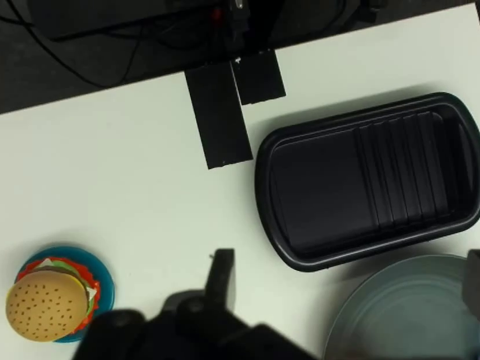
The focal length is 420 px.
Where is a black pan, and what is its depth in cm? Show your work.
Position in the image: (322, 197)
Edges: (355, 111), (387, 251)
Apparent size = sqrt((387 - 355)**2 + (251 - 111)**2) = 144 px
Real size ~ 15.8 cm
Distance = focal length * real size / apparent size = 420 * 15.8 / 144 = 46.1 cm
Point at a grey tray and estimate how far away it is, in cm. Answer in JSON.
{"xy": [403, 312], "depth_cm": 49.8}
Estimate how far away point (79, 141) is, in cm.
44.8
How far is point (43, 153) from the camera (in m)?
0.444
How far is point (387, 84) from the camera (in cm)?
48.4
